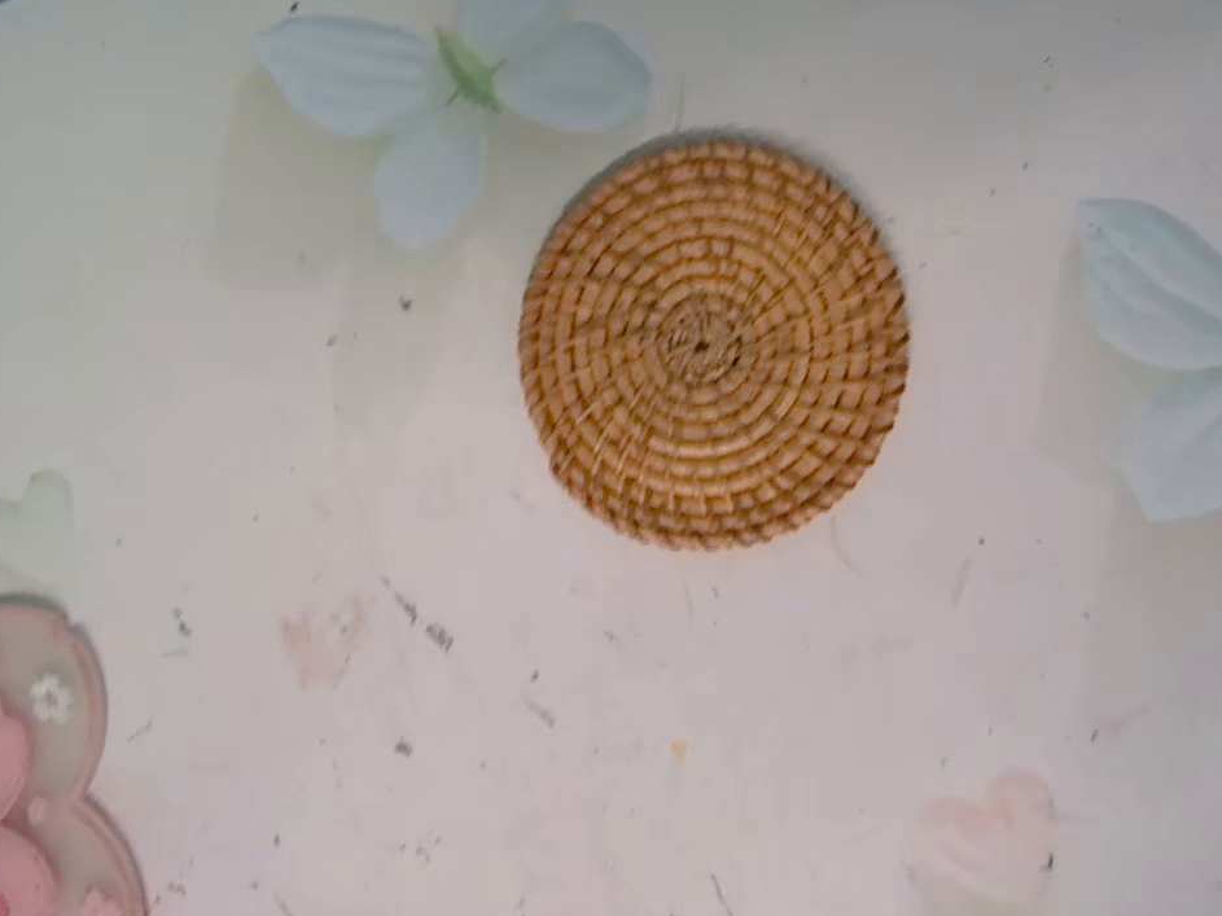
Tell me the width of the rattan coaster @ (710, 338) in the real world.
That'd be about 11.1 centimetres.
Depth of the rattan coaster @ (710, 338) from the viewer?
That's 25.2 centimetres.
